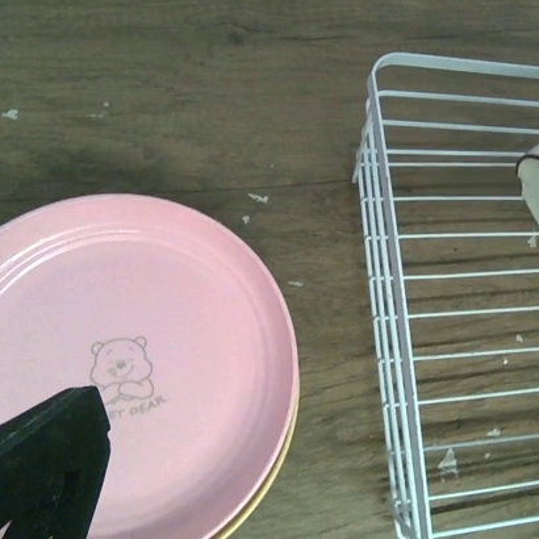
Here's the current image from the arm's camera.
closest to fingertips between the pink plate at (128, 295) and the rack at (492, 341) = pink plate
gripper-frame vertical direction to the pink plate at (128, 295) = down
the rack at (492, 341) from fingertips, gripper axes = right 0.116 m / down 0.176 m / forward 0.254 m
